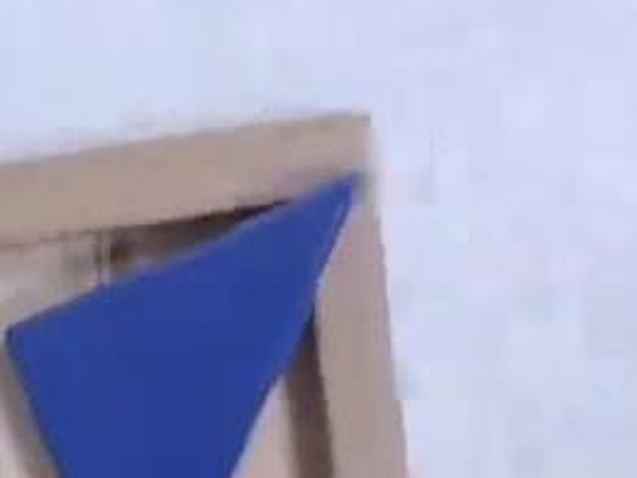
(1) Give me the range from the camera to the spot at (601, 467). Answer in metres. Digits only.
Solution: 0.144
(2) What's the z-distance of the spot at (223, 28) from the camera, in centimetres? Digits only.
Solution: 13.6
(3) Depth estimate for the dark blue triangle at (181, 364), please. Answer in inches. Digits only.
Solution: 5.3
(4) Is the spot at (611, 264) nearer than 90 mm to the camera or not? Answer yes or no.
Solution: No
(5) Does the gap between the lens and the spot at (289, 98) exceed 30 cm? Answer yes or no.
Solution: No
